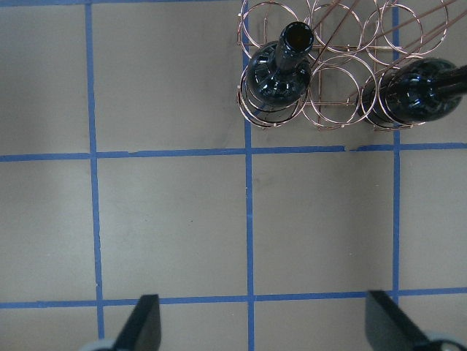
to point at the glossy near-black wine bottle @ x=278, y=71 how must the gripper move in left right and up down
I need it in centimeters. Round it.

3 centimetres right, then 15 centimetres up.

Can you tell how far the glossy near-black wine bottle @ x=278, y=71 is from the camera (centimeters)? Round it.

34 centimetres.

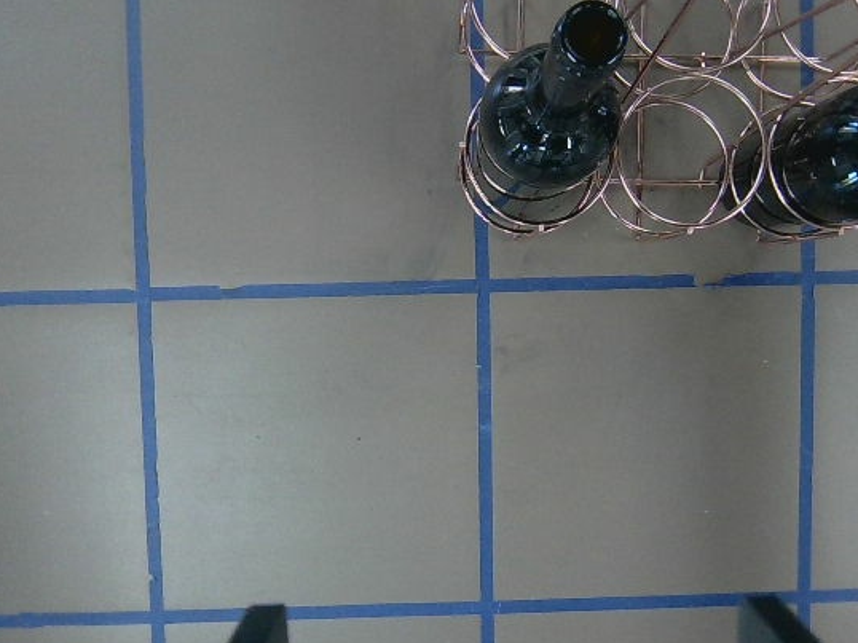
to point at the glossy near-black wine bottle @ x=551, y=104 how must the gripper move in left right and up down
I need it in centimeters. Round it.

3 centimetres right, then 15 centimetres up.

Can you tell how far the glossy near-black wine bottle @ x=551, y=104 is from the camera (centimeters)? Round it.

33 centimetres.

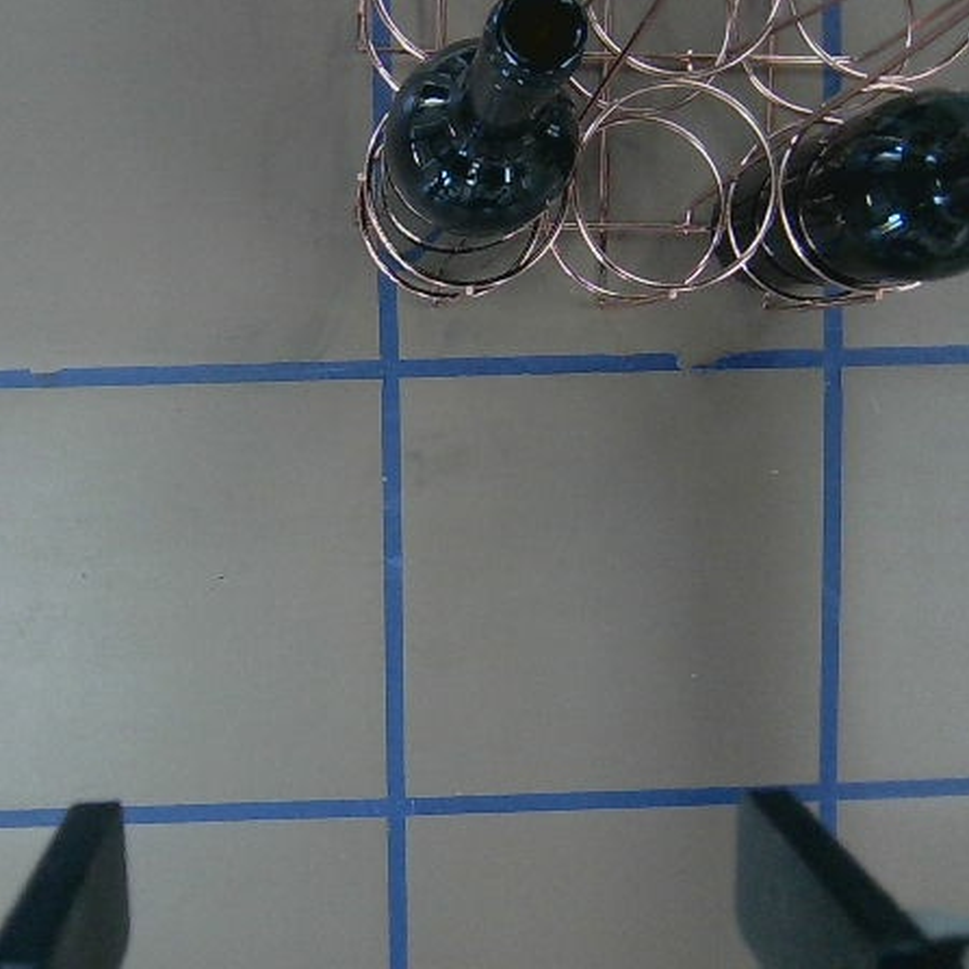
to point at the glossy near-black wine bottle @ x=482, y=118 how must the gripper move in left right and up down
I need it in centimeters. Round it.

3 centimetres right, then 15 centimetres up.

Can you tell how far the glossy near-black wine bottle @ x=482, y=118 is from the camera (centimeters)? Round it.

33 centimetres.

